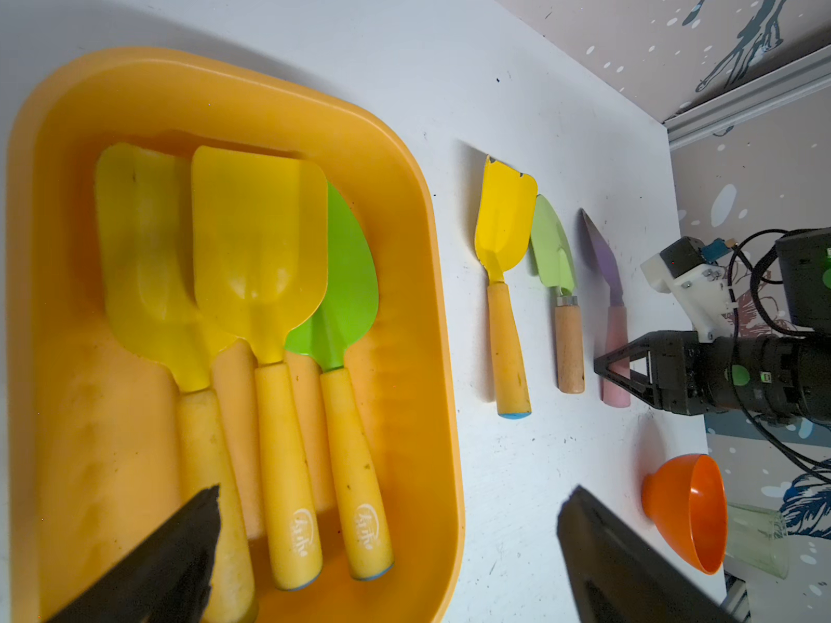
Query: Suppose the wrist-camera picture is spun 180 degrees. Of the green shovel near 339,323 or the yellow shovel near 259,198, which ends up closer to the image's top?
Result: the green shovel
Query: From the camera's perspective, should a hand pushing the yellow shovel near 259,198 sideways away from the gripper start on its right or left side?
Result: right
